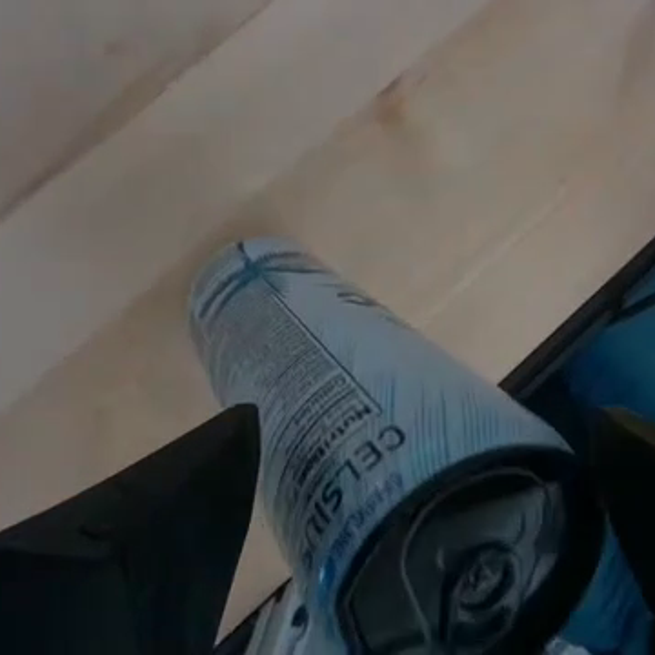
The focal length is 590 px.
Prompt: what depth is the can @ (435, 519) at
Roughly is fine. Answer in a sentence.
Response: I'd estimate 4in.

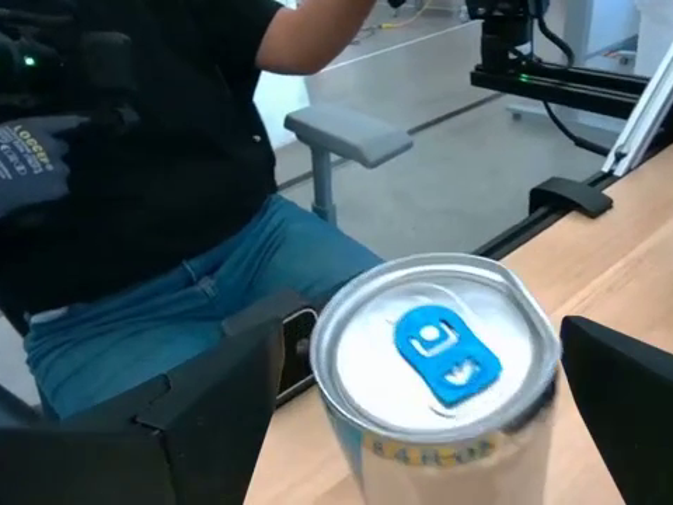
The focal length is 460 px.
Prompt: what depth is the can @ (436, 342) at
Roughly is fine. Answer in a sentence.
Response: I'd estimate 4in.

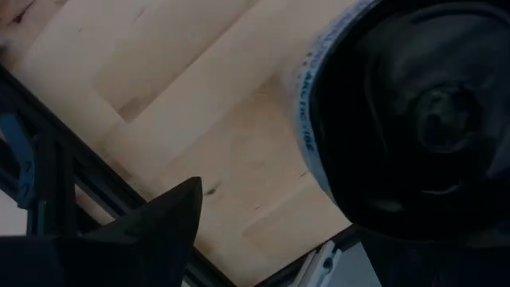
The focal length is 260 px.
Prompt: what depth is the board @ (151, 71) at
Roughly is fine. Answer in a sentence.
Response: I'd estimate 8in.

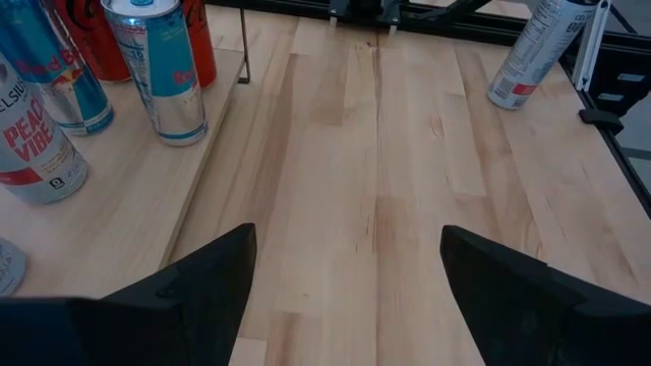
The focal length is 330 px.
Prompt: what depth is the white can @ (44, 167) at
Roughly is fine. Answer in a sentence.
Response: I'd estimate 10in.

